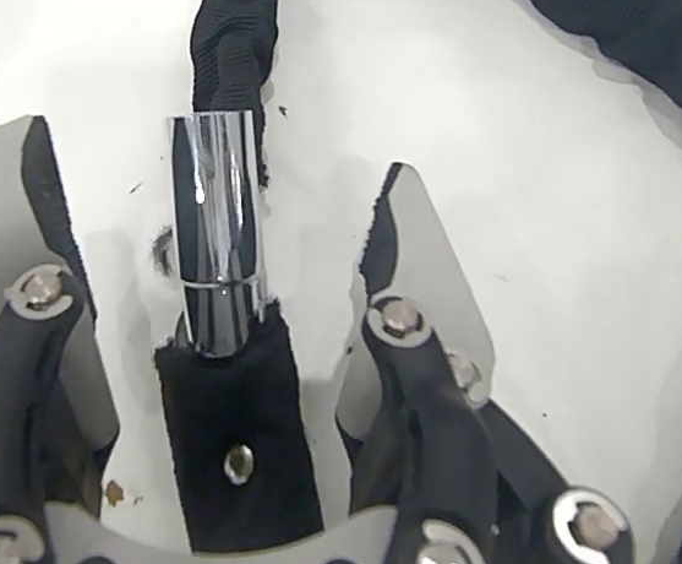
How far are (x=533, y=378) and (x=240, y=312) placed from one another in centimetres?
6.7

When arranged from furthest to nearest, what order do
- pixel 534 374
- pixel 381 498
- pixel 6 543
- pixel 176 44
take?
pixel 176 44 > pixel 534 374 > pixel 381 498 > pixel 6 543

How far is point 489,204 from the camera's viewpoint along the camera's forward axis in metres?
0.152

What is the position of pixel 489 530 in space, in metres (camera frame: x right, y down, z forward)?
(0.016, 0.027, 0.074)

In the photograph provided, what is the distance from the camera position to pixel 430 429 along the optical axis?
0.080 m

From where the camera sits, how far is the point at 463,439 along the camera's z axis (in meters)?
0.081

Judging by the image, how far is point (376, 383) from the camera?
8.9cm

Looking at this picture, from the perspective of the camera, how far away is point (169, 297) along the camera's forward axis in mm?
143

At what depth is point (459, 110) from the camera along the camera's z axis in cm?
15.9

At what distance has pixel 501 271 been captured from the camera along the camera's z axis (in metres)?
0.147

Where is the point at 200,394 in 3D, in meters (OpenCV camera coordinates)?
(-0.027, 0.022, 0.115)

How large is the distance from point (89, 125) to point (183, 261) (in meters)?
0.071

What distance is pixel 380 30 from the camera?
0.166 metres

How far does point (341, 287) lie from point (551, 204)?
0.181 feet

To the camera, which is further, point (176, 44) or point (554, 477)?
point (176, 44)

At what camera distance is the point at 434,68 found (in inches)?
6.39

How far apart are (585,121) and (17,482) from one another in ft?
0.495

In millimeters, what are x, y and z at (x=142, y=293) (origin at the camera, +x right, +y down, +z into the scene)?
(-49, 4, 143)

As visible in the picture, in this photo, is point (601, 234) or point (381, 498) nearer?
point (381, 498)

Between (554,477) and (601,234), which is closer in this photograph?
(554,477)

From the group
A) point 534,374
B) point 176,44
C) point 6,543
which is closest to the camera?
point 6,543

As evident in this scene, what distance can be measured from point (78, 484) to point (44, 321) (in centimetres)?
2.1

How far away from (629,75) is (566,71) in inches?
0.63
